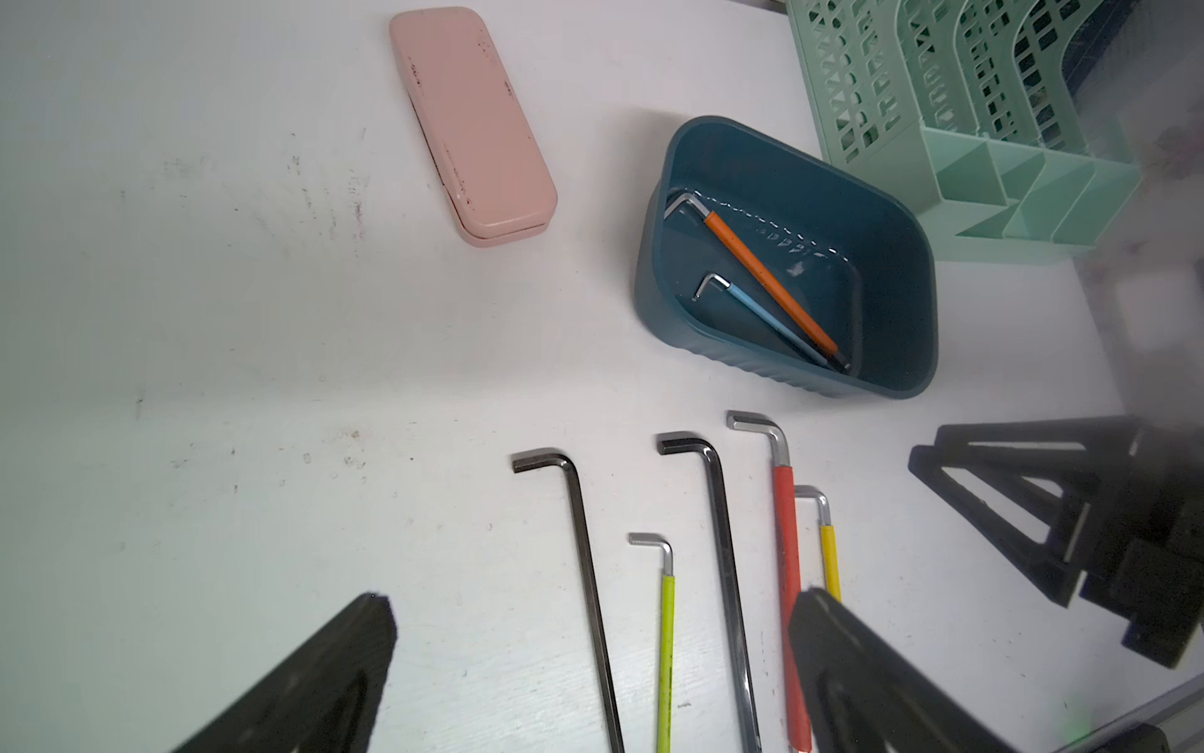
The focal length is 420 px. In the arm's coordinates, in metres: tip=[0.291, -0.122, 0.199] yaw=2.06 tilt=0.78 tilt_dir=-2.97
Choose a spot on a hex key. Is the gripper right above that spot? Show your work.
Hex key: pixel (524, 461)
Going straight down, the gripper lands at: (507, 533)
Offset right in the image ≈ 0.008 m
Offset up in the image ≈ 0.042 m
Image right, in the arm's axes = (cos(yaw), sin(yaw)) = (cos(2.06), sin(2.06)) = (-0.470, 0.883)
Image up, in the arm's axes = (-sin(yaw), cos(yaw)) = (-0.883, -0.470)
Move = offset right · image right + offset up · image up = 0.008 · (-0.470, 0.883) + 0.042 · (-0.883, -0.470) = (-0.041, -0.013) m
Target = tip + move = (0.291, -0.122) + (-0.041, -0.013) = (0.250, -0.135) m
Distance to move = √((-0.041)² + (-0.013)²) = 0.043 m
Lined up (within 0.02 m)? 0.043 ≥ 0.02, so no
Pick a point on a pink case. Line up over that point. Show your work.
Pink case: pixel (495, 176)
Going straight down, the gripper lands at: (507, 533)
Offset right in the image ≈ -0.023 m
Offset up in the image ≈ 0.219 m
Image right, in the arm's axes = (cos(yaw), sin(yaw)) = (cos(2.06), sin(2.06)) = (-0.470, 0.883)
Image up, in the arm's axes = (-sin(yaw), cos(yaw)) = (-0.883, -0.470)
Move = offset right · image right + offset up · image up = -0.023 · (-0.470, 0.883) + 0.219 · (-0.883, -0.470) = (-0.183, -0.123) m
Target = tip + move = (0.291, -0.122) + (-0.183, -0.123) = (0.108, -0.245) m
Distance to move = √((-0.183)² + (-0.123)²) = 0.220 m
Lined up already (within 0.02 m)? 0.220 ≥ 0.02, so no
